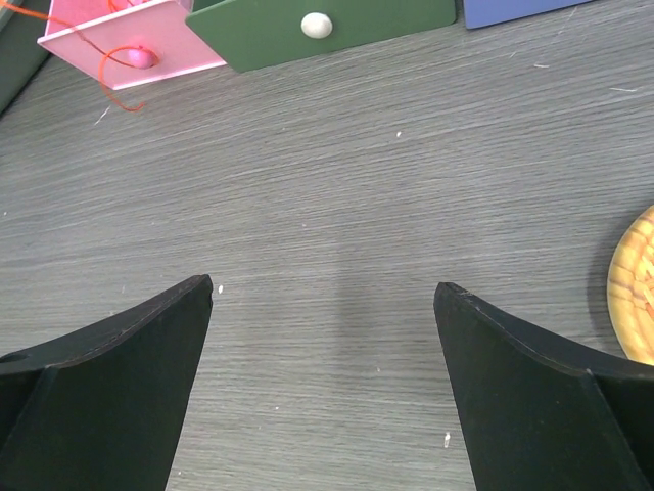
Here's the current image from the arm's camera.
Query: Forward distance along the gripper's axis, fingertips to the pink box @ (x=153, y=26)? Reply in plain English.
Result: The approach-axis offset between the TCP and the pink box @ (x=153, y=26) is 24.4 cm.
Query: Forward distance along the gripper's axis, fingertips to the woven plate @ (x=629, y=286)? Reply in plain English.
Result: The approach-axis offset between the TCP and the woven plate @ (x=629, y=286) is 2.3 cm.
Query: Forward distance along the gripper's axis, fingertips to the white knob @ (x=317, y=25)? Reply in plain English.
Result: The approach-axis offset between the TCP and the white knob @ (x=317, y=25) is 20.6 cm.
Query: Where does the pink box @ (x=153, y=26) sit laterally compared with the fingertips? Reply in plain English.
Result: Relative to the jaws, the side-to-side position of the pink box @ (x=153, y=26) is 13.4 cm to the left.
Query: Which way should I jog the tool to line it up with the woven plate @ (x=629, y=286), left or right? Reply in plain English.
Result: To grasp the woven plate @ (x=629, y=286), the jaws have to slide right.
